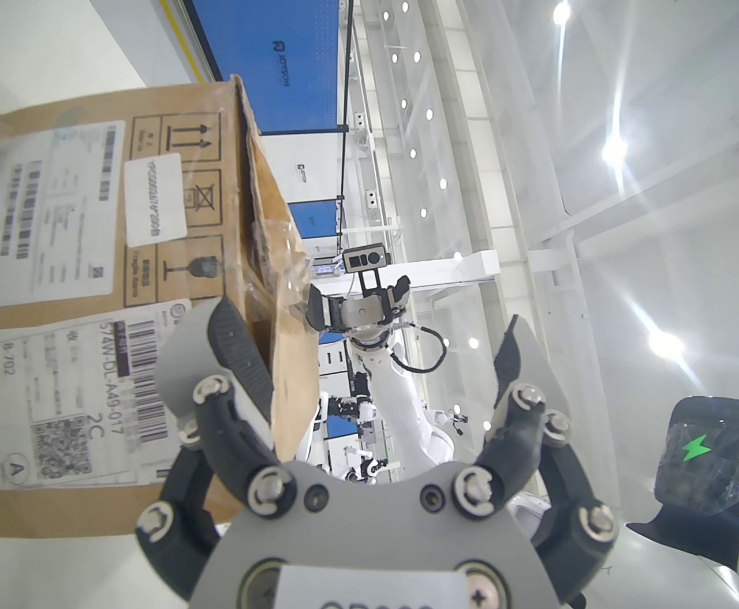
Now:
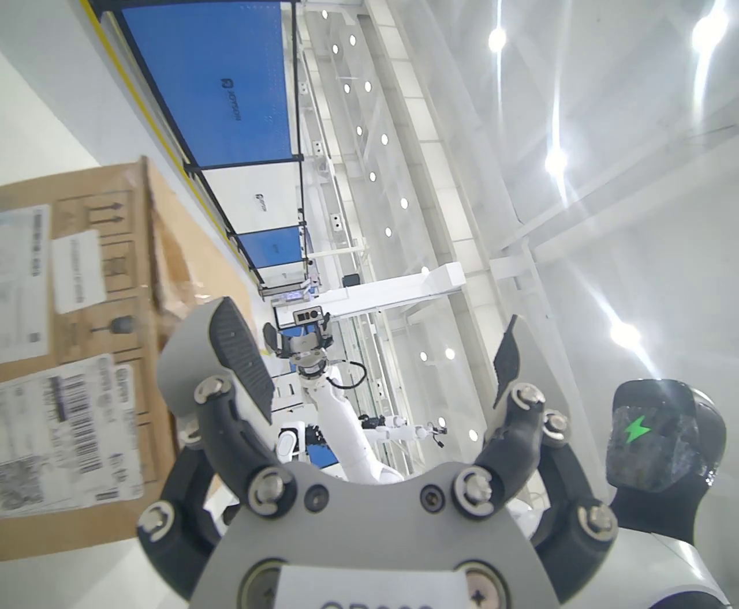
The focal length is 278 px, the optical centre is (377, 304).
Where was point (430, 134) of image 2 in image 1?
[479, 110]
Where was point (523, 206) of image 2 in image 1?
[573, 195]
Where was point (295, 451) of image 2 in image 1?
[318, 419]
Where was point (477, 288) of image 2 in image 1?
[511, 279]
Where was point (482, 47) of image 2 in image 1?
[545, 19]
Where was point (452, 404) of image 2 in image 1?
[470, 393]
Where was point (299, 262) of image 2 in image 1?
[333, 237]
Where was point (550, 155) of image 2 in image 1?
[608, 143]
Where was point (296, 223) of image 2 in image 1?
[334, 197]
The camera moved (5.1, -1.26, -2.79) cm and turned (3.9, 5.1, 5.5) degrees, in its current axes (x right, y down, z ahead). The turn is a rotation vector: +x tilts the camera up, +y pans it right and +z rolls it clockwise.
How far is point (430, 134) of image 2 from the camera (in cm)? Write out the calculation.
Match in image 1: (479, 110)
Lens distortion: small
Corrected for the turn = (479, 110) rotated by (-3.9, -5.1, -5.5) degrees = (431, 134)
Disparity in x = 431 − 430 = 1 px, too small to triangulate
Depth ≈ 554.7 cm
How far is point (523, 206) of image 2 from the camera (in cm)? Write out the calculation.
Match in image 1: (573, 195)
Lens distortion: small
Corrected for the turn = (573, 195) rotated by (-3.9, -5.1, -5.5) degrees = (525, 206)
Disparity in x = 525 − 523 = 2 px, too small to triangulate
Depth ≈ 448.7 cm
